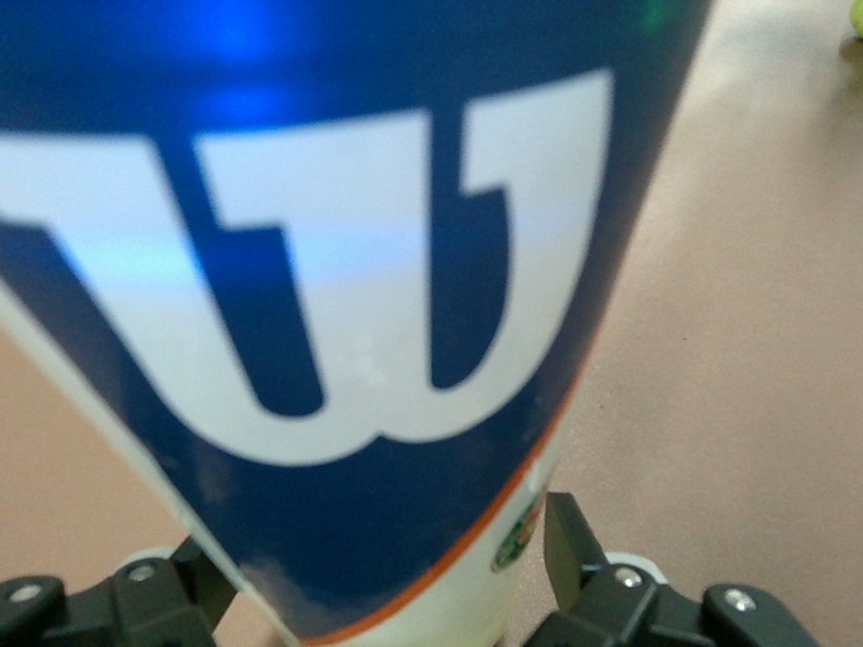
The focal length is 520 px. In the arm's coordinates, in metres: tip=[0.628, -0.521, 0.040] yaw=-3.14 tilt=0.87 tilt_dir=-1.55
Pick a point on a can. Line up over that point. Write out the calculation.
Can: pixel (313, 236)
Going straight down, the gripper lands at: (410, 568)
Gap right in the picture ≈ 0.001 m
Gap up in the picture ≈ -0.026 m (measured parallel to the ground, though from here the point appears above the landing spot)
Picture right, in the arm's axes = (cos(yaw), sin(yaw)) = (cos(-3.14), sin(-3.14)) = (-1.000, -0.002)
Picture up, in the arm's axes = (-sin(yaw), cos(yaw)) = (0.002, -1.000)
Move = gap right × picture right + gap up × picture up = 0.001 × (-1.000, -0.002) + (-0.026) × (0.002, -1.000) = (-0.001, 0.026) m
Target = tip + move = (0.628, -0.521) + (-0.001, 0.026) = (0.627, -0.495) m
Distance to move = √((-0.001)² + 0.026²) = 0.026 m
Lined up to begin with (within 0.02 m)? 0.026 ≥ 0.02, so no
